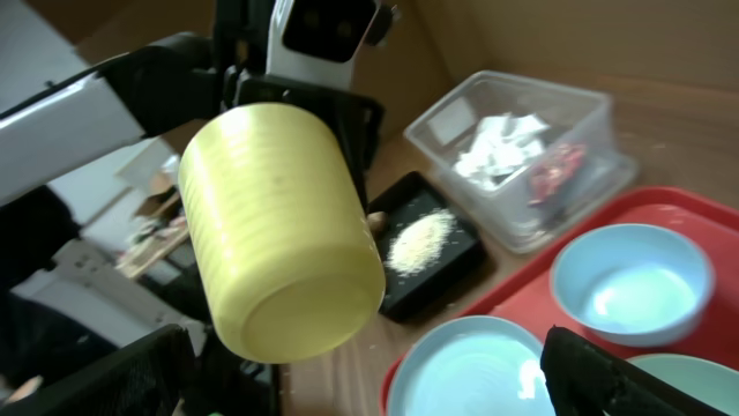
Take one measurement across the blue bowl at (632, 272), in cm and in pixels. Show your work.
Real size: about 11.4 cm
Edges: (632, 224), (632, 346)
Size in pixels = 346 - 224 = 122 px
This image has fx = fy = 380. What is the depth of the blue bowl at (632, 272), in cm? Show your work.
Distance from the camera = focal length * real size / size in pixels = 380 * 11.4 / 122 = 35.5 cm
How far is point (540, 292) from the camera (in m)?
0.423
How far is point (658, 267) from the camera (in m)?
0.358
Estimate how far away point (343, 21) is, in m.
0.193
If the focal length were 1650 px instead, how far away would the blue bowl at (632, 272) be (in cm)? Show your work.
Distance from the camera = focal length * real size / size in pixels = 1650 * 11.4 / 122 = 154.2 cm
